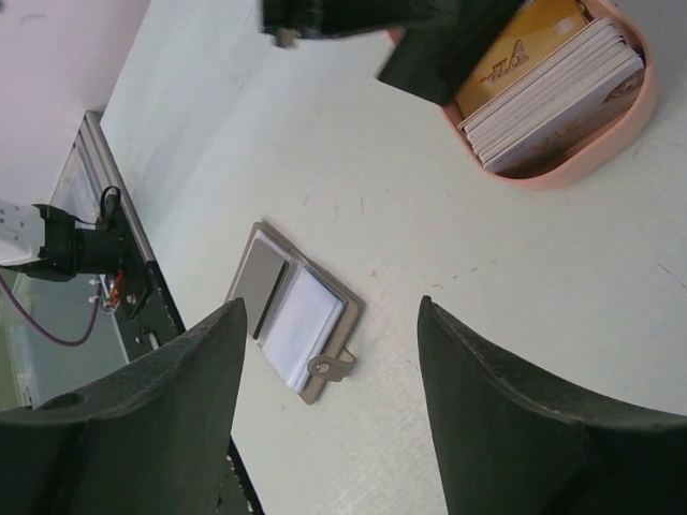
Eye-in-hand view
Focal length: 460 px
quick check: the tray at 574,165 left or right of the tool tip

Right

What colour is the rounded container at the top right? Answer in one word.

Pink

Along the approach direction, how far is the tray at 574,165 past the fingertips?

112 mm

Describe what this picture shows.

A gripper's two dark fingers point over a pale tabletop holding a rounded container of flat packets and a small flat holder, with other robot parts in view.

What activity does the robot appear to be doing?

Handling or sorting flat packets

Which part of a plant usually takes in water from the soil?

The roots

